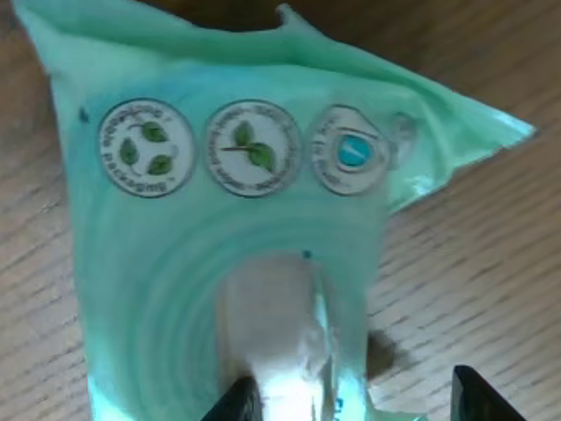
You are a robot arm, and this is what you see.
> What's the distance to the surface at [343, 210] from the camera position?
Roughly 9 centimeters.
> Which is the more faraway one, the surface at [142, 116] or the surface at [73, 386]?
The surface at [73, 386] is more distant.
> Tell me how far into the scene the surface at [387, 60] sits, measured from the camera.
Close to 11 centimeters.
> How far away from the viewer does the surface at [241, 228] sit?
I'd say 9 centimeters.
